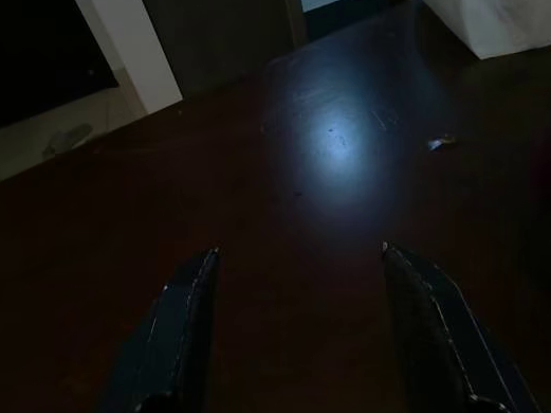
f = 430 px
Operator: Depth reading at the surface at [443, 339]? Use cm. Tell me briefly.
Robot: Approximately 7.8 cm.
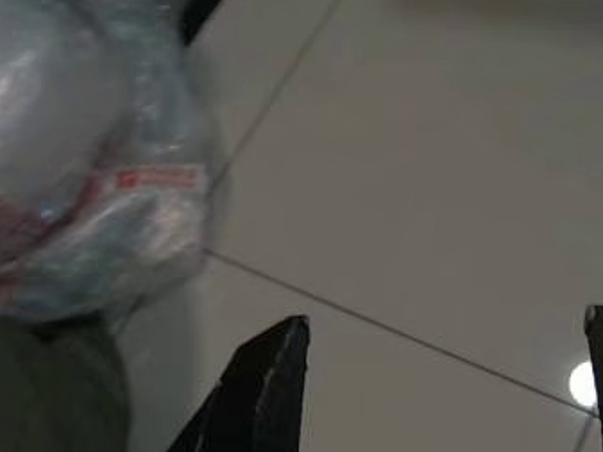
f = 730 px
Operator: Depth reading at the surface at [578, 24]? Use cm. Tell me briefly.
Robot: Approximately 93.0 cm.
